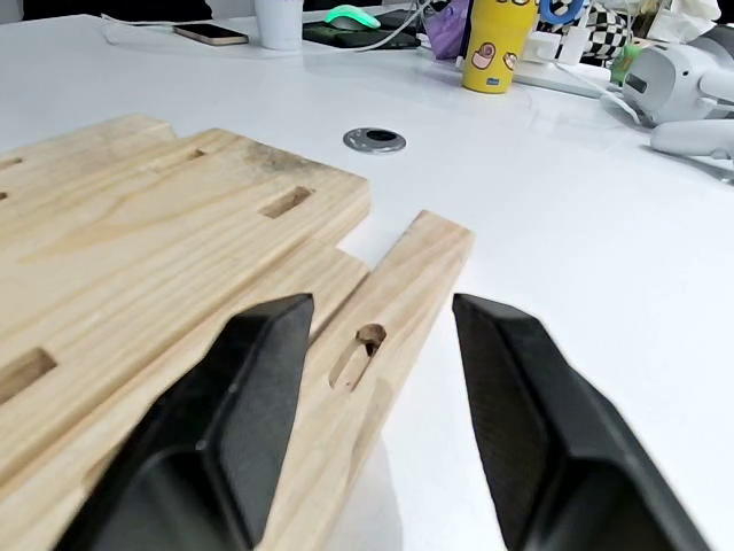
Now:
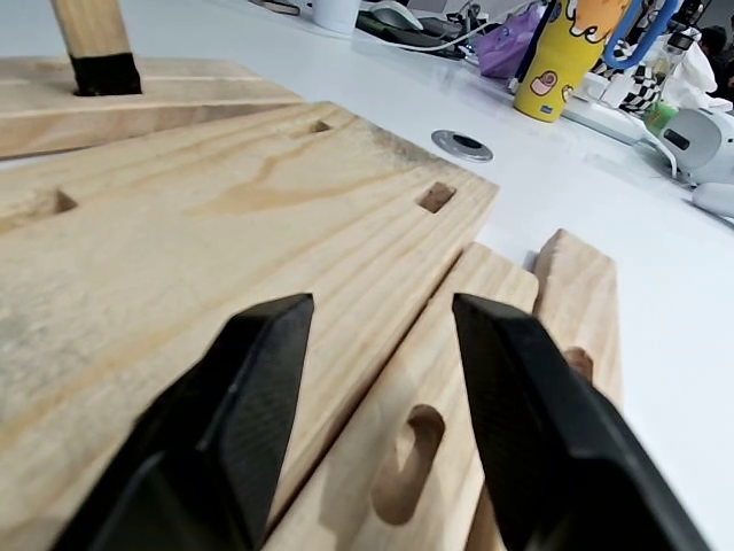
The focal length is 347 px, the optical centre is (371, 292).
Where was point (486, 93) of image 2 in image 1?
[435, 77]
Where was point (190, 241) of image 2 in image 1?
[12, 284]
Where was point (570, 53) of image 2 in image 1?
[502, 20]
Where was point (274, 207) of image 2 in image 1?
[104, 240]
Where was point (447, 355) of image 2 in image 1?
hidden
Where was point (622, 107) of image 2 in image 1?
[587, 60]
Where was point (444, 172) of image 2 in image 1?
[309, 175]
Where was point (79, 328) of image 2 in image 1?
out of view
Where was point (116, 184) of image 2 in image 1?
out of view
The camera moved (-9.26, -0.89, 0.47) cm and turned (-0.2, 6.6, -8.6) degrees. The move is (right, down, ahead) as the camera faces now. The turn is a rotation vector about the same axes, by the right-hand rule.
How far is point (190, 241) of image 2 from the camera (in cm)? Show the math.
Same point in image 1: (12, 284)
Lens distortion: small
Corrected for the turn = (12, 284) rotated by (0.2, -6.6, 8.6) degrees = (-76, 217)
Disparity in x = -76 - 190 = -266 px
Pixels from centre = -76 - 371 = -447 px
Depth = (focal length * move right - pixels from centre * move ahead) / disparity = (347 * (-9.26) - (-447) * 0.47) / (-266) = (-3213.22 - (-210.09)) / (-266) = -3003.13 / (-266) = 11.3 cm
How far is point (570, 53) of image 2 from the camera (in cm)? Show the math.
Same point in image 1: (502, 20)
Lens distortion: small
Corrected for the turn = (502, 20) rotated by (0.2, -6.6, 8.6) degrees = (496, 48)
Disparity in x = 496 - 570 = -74 px
Pixels from centre = 496 - 371 = 125 px
Depth = (focal length * move right - pixels from centre * move ahead) / disparity = (347 * (-9.26) - 125 * 0.47) / (-74) = (-3213.22 - 58.75) / (-74) = -3271.97 / (-74) = 44.2 cm
